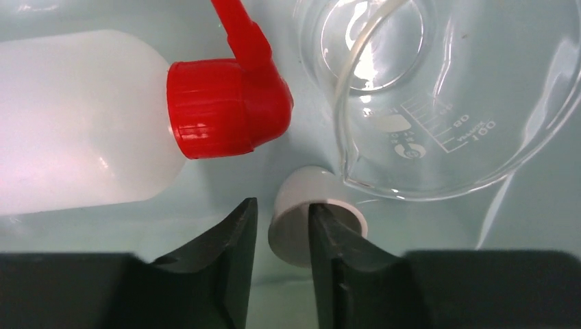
Give me the depth of the point at (262, 204). No need to be exact. Answer in a sentence.
Answer:
The camera is separated from the point at (262, 204) by 17 cm.
What distance separates the point at (132, 300) from the camera? No need to be exact. Answer in a sentence.
Answer:
The point at (132, 300) appears at a camera distance of 3 cm.
From the camera's point of view, which is nearer: the point at (228, 293) or the point at (307, 150)? Answer in a sentence.
Answer:
Of the point at (228, 293) and the point at (307, 150), the camera is closer to the point at (228, 293).
